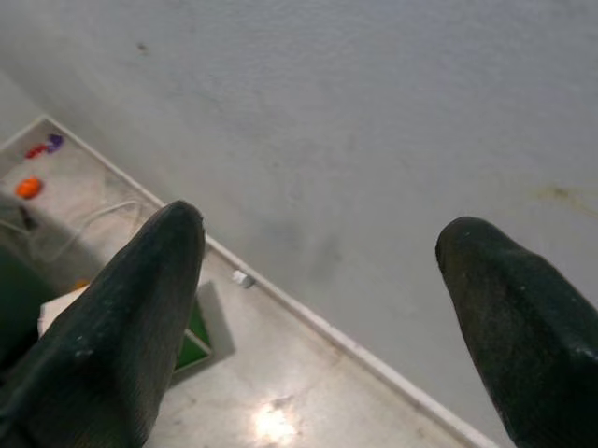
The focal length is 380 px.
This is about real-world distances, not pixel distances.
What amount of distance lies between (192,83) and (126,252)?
0.29 meters

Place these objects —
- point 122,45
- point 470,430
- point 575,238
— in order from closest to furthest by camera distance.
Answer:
point 575,238 < point 122,45 < point 470,430

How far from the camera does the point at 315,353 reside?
2.626ft

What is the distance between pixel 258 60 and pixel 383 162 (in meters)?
0.10

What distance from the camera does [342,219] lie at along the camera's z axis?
0.33 meters

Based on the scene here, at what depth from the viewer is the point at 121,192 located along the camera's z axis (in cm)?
123.8

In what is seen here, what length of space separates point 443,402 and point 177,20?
24.20 inches

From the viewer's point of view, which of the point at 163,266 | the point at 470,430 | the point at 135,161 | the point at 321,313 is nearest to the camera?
the point at 163,266

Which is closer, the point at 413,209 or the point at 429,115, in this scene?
the point at 429,115

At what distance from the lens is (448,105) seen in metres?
0.17

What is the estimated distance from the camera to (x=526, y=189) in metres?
0.18

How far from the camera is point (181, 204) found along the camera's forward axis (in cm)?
9.7

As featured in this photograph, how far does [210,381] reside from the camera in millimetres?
823

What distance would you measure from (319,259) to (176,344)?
378mm

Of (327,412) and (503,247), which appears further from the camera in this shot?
(327,412)

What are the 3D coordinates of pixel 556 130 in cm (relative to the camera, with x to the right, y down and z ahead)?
(10.1, -3.5, 14.7)

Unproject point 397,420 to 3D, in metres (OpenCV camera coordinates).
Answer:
(0.182, 0.377, 0.697)

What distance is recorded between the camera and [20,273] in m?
0.88

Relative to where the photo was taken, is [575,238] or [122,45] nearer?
[575,238]

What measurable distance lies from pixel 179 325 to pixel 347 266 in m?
0.33

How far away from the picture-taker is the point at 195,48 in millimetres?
277

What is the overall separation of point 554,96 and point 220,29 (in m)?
0.19

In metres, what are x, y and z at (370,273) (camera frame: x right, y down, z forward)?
(0.070, 0.055, 0.375)
